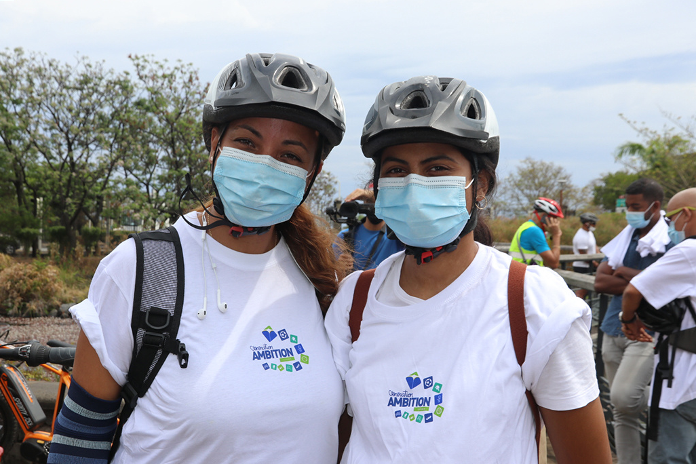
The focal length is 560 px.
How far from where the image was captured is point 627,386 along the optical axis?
4.13 metres

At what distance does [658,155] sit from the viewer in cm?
2025

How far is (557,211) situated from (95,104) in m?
14.1

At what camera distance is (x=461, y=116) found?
1851mm

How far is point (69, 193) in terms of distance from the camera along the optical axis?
17438mm

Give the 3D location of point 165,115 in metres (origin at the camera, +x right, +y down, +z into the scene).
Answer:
(-4.83, -3.07, 14.68)

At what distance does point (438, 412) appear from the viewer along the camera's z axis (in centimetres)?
158

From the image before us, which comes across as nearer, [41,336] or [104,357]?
[104,357]

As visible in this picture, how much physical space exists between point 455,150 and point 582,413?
887mm

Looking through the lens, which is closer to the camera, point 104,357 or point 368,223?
point 104,357

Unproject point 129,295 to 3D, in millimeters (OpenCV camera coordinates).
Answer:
(-646, 188, 1635)

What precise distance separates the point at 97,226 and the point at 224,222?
1875 cm

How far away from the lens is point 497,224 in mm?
23280

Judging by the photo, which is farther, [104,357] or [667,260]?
[667,260]

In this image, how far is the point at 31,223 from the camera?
18218mm

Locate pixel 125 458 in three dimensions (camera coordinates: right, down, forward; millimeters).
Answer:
(-667, 678, 1642)

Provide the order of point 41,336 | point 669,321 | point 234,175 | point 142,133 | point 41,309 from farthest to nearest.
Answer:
point 142,133 → point 41,309 → point 41,336 → point 669,321 → point 234,175

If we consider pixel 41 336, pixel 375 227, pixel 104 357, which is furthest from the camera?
pixel 41 336

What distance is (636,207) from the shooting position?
193 inches

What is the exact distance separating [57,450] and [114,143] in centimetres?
1680

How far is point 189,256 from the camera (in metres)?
1.81

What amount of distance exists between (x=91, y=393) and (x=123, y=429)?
146 millimetres

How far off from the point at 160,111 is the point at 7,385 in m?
12.3
